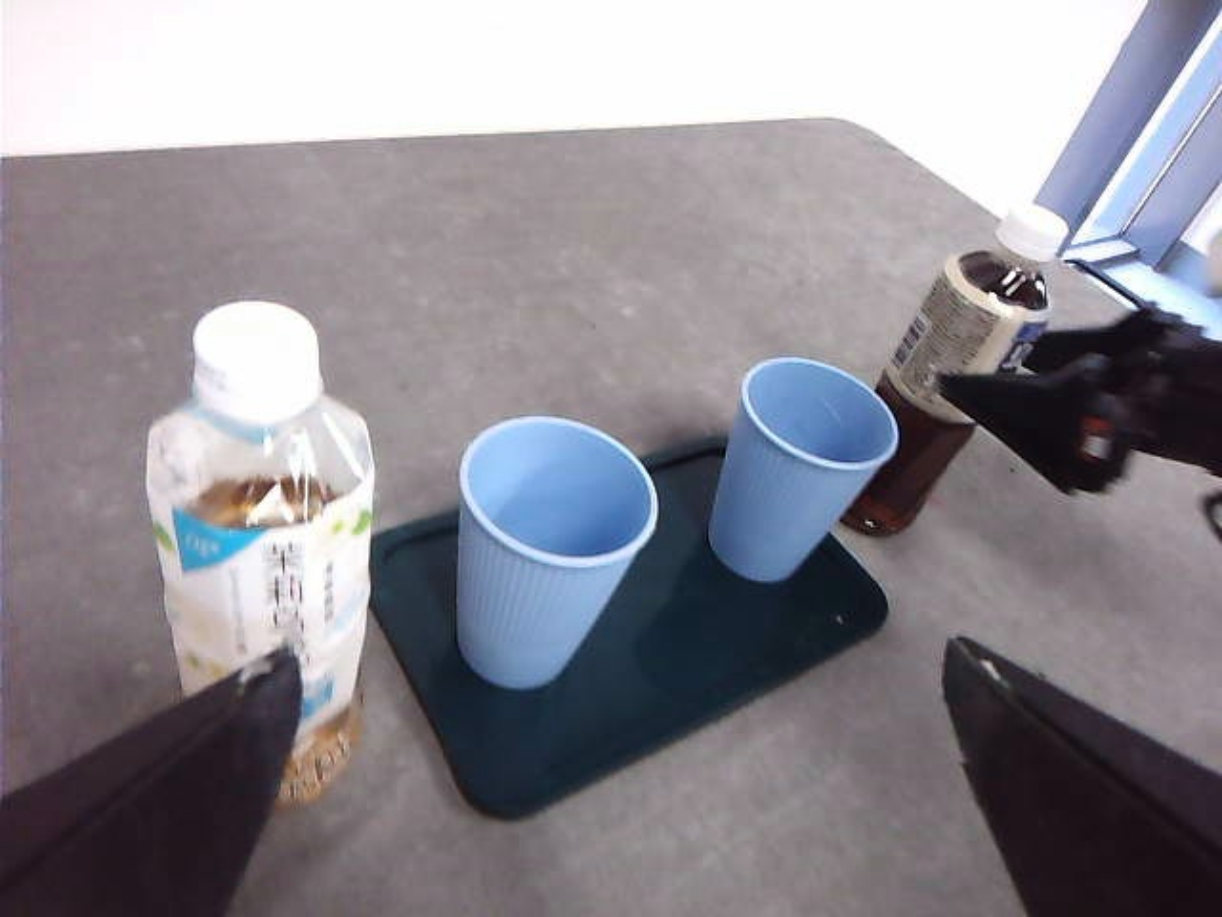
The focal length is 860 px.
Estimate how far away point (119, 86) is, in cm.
62.7
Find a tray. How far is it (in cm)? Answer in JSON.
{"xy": [690, 640], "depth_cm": 45.8}
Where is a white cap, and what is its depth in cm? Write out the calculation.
Pixel: (256, 348)
Edges: (257, 302), (257, 423)
Apparent size = 423 - 302 = 121 px
Actual size ~ 3.3 cm
Depth = focal length * actual size / apparent size = 860 * 3.3 / 121 = 23.5 cm
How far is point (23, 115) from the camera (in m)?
0.602
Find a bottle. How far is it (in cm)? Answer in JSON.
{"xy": [260, 467], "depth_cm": 24.0}
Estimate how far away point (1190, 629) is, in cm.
57.2
